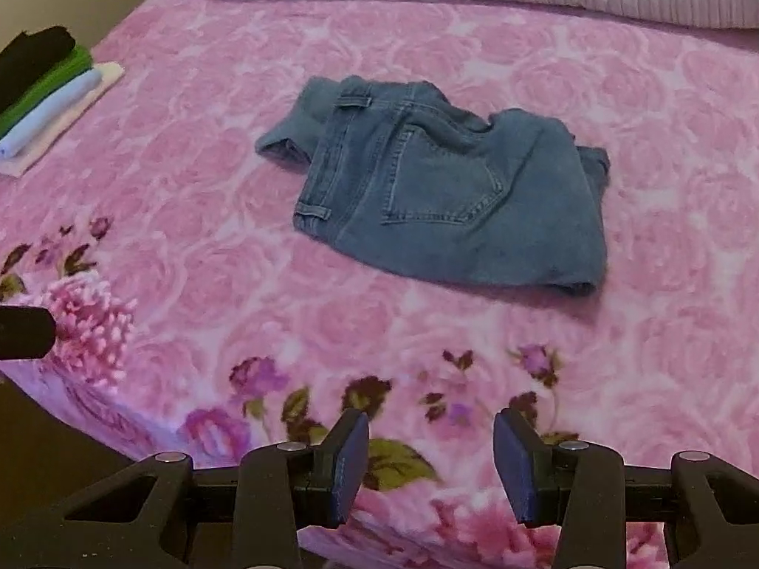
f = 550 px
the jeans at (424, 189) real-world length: 13 inches
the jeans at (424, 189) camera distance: 24 inches
